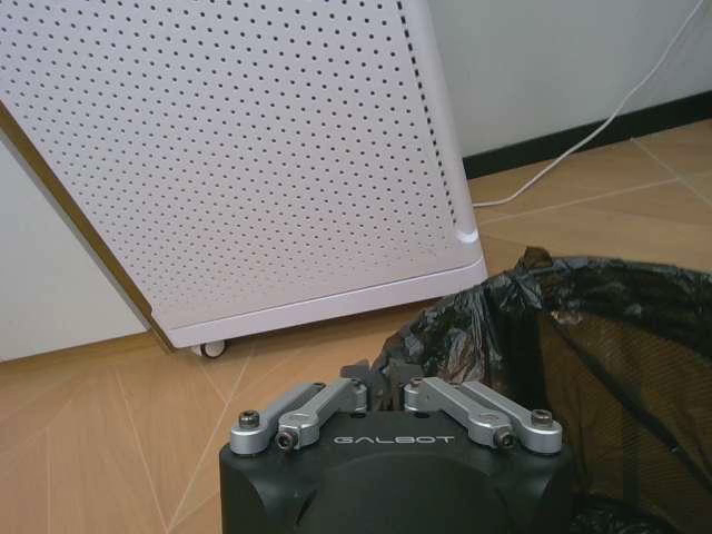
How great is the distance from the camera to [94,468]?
685mm

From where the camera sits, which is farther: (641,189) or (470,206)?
(641,189)

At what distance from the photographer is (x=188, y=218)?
66.4 cm

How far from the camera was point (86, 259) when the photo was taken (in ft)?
2.593

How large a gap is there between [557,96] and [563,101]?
1.9 centimetres

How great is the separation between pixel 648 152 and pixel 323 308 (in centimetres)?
75.1

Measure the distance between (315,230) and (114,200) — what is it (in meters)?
0.315

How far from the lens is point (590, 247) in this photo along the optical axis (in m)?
0.726

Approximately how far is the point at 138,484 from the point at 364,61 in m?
0.650

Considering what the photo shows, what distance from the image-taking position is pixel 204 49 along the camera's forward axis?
0.520 meters

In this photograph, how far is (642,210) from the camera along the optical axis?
0.754m

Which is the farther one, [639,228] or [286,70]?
[639,228]

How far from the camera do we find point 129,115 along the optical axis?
0.581 metres

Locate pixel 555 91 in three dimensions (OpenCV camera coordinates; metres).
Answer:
(0.448, -0.412, 0.976)

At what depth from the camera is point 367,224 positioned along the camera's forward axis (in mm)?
628

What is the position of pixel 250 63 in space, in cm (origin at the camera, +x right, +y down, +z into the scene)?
(-12.8, -25.3, 52.2)

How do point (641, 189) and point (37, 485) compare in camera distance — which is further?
point (641, 189)
